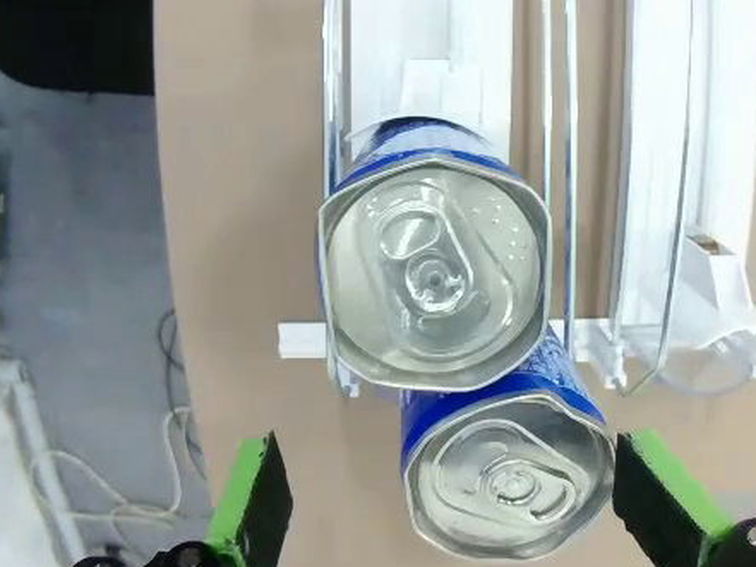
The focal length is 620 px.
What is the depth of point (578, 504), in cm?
14.4
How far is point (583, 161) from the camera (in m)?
0.259
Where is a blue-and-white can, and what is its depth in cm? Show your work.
Pixel: (510, 459)
Edges: (407, 501), (604, 420)
Size in pixels = sqrt((604 - 407)^2 + (501 - 420)^2) = 213 px
Actual size: about 5.1 cm
Distance from the camera = focal length * actual size / size in pixels = 620 * 5.1 / 213 = 14.8 cm
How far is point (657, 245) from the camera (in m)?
0.265
